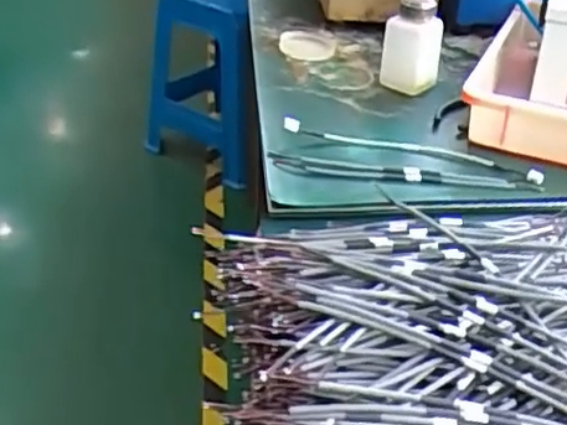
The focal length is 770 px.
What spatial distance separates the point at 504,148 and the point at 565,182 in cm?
8.1

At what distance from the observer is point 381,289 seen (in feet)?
1.634

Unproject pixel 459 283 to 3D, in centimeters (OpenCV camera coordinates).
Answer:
(11.7, 4.7, 49.9)

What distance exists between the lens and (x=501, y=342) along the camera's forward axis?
1.526 feet

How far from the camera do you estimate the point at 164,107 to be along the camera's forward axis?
2.180 metres

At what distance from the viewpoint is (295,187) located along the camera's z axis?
2.320ft

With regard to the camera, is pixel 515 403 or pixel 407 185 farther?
pixel 407 185

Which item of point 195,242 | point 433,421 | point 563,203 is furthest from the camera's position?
point 195,242

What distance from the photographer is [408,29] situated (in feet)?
2.713

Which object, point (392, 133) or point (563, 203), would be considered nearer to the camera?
point (563, 203)

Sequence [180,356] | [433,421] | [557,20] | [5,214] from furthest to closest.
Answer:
[5,214] > [180,356] > [557,20] > [433,421]

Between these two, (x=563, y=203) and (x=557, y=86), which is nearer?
(x=563, y=203)

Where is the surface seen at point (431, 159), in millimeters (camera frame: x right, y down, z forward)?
(145, -53, 744)

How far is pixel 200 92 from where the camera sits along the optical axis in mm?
2501

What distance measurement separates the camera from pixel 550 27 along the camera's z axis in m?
0.792

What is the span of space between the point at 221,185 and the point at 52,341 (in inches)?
21.67

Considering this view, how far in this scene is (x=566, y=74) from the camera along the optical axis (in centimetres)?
81.2

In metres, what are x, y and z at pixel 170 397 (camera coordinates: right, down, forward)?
(-0.232, 0.393, 1.696)

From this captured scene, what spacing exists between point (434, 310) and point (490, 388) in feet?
0.199

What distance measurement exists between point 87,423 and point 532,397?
146.5 centimetres

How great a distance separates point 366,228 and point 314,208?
0.213 ft

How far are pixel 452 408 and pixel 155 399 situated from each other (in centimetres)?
135.3

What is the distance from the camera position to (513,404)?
0.458m
